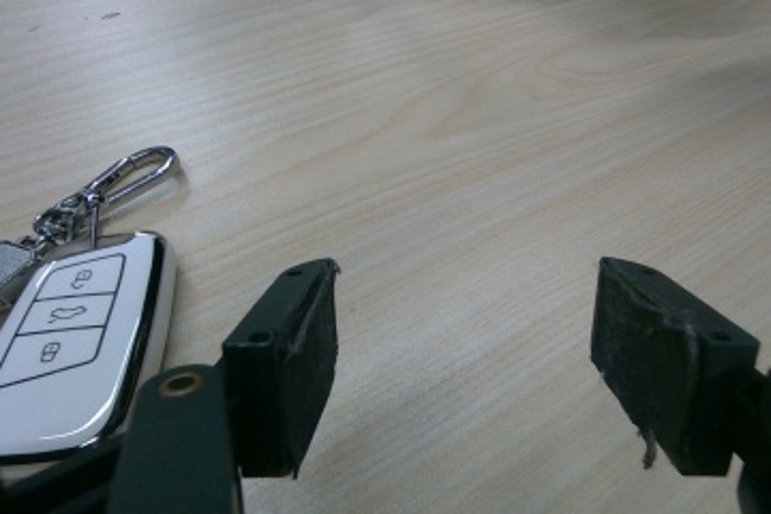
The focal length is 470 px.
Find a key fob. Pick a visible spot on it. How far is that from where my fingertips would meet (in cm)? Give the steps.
Where the fingertips would meet: pixel (468, 288), depth ≈ 11.4 cm
Key fob: pixel (67, 335), depth ≈ 11.9 cm
Forward = object depth − fingertip depth = 11.9 − 11.4 = 0.5 cm
Right of the fingertips ≈ -10.3 cm
Down from the fingertips ≈ 1.3 cm
Straight-line distance = √(forward² + right² + down²) = √(0.5² + (-10.3)² + 1.3²) = 10.4 cm
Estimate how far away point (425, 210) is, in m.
0.175
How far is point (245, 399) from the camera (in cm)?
6.8
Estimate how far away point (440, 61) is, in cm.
23.3
